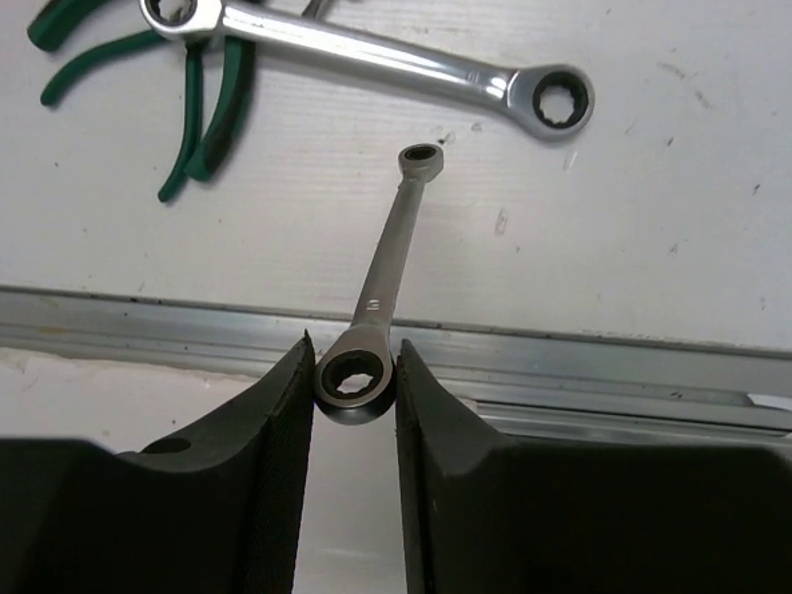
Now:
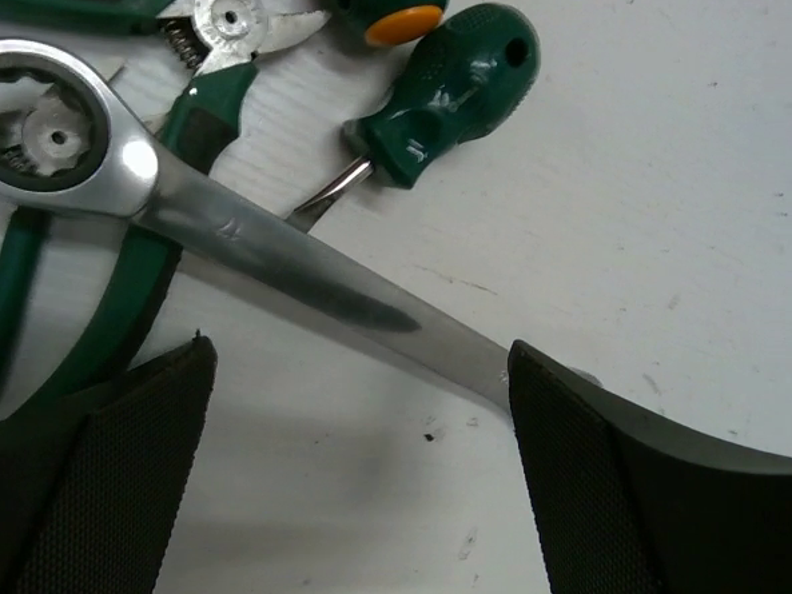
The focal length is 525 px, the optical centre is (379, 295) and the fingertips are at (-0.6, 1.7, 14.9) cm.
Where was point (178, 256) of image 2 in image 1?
[253, 53]
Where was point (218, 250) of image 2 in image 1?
[260, 37]
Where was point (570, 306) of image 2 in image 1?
[547, 23]
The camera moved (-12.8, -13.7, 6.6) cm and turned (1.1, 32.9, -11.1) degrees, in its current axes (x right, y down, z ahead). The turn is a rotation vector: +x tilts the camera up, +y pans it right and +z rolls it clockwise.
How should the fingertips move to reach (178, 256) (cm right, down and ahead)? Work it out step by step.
Same point in image 1: (253, 53)
Lens distortion: small
Corrected for the turn = (253, 53) rotated by (-1.1, -32.9, 11.1) degrees = (-85, -81)
Shift in y = -81 − 256 = -337 px
Pixels from centre = -81 − 295 = -376 px
Depth = (focal length × move down − pixels from centre × move ahead) ÷ shift = (525 × (-13.7) − (-376) × 6.6) ÷ (-337) = (-7192.5 − (-2481.6)) ÷ (-337) = -4710.9 ÷ (-337) = 14.0 cm
Right of the camera = (x − centre x) × depth ÷ focal length = (178 − 379) × 14.0 ÷ 525 = -5.4 cm
Down from the camera = (y − centre y) × depth ÷ focal length = (256 − 295) × 14.0 ÷ 525 = -1.0 cm
Offset = (right, down, depth) − fingertips = (-5.4, -1.0, 14.0) − (-0.6, 1.7, 14.9) = (-4.8, -2.7, -0.9) cm
Would the fingertips close on that exact spot? no
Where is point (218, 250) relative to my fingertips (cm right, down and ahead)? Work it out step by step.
Same point in image 1: (260, 37)
Lens distortion: small
Corrected for the turn = (260, 37) rotated by (-1.1, -32.9, 11.1) degrees = (-68, -96)
Shift in y = -96 − 250 = -346 px
Pixels from centre = -96 − 295 = -391 px
Depth = (focal length × move down − pixels from centre × move ahead) ÷ shift = (525 × (-13.7) − (-391) × 6.6) ÷ (-346) = (-7192.5 − (-2580.6)) ÷ (-346) = -4611.9 ÷ (-346) = 13.3 cm
Right of the camera = (x − centre x) × depth ÷ focal length = (218 − 379) × 13.3 ÷ 525 = -4.1 cm
Down from the camera = (y − centre y) × depth ÷ focal length = (250 − 295) × 13.3 ÷ 525 = -1.1 cm
Offset = (right, down, depth) − fingertips = (-4.1, -1.1, 13.3) − (-0.6, 1.7, 14.9) = (-3.5, -2.8, -1.6) cm
Would the fingertips close on that exact spot? no
